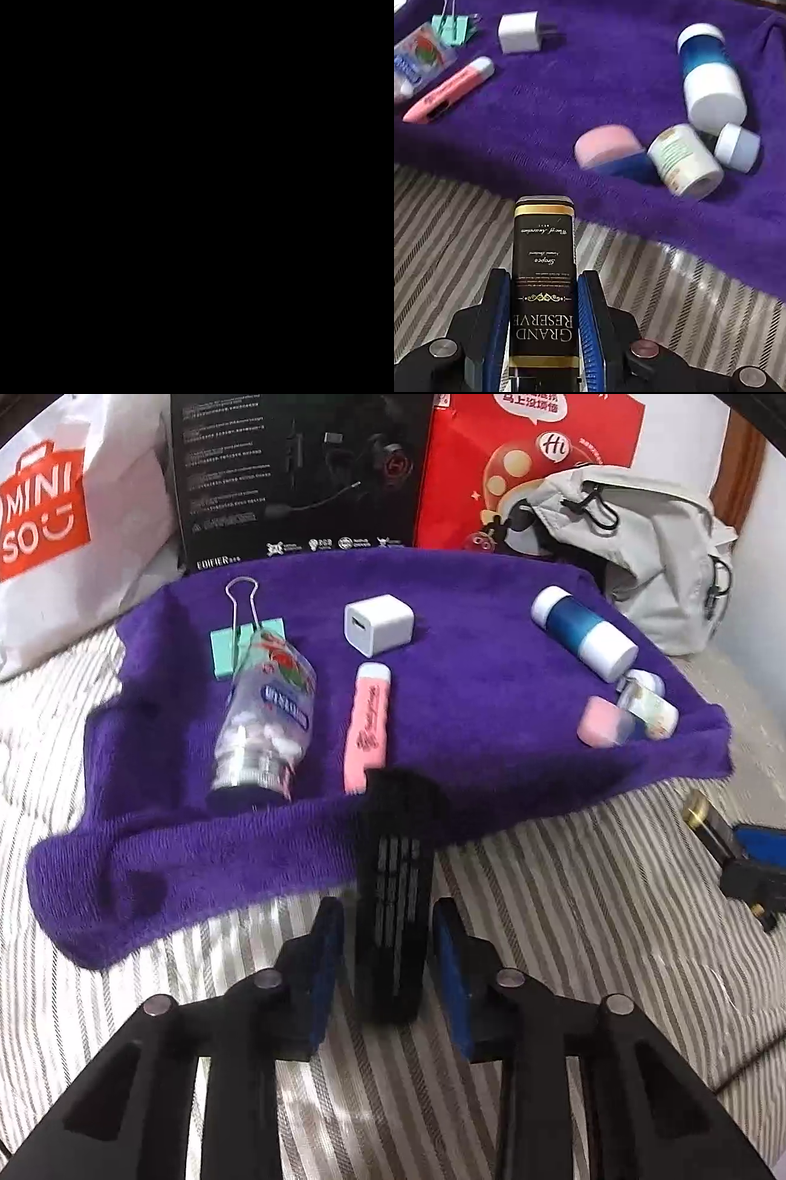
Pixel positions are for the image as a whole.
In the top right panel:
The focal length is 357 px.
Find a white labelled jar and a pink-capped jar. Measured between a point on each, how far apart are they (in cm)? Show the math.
White labelled jar: pixel (684, 159), depth ≈ 16.1 cm
Pink-capped jar: pixel (608, 148), depth ≈ 18.0 cm
Gap across the image ≈ 3.4 cm
Depth gap = 18.0 − 16.1 = 1.9 cm
Distance = √(gap across the image² + depth gap²) = √(3.4² + 1.9²) = 3.9 cm
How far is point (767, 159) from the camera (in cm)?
16.2
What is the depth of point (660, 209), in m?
0.146
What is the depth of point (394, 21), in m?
0.280
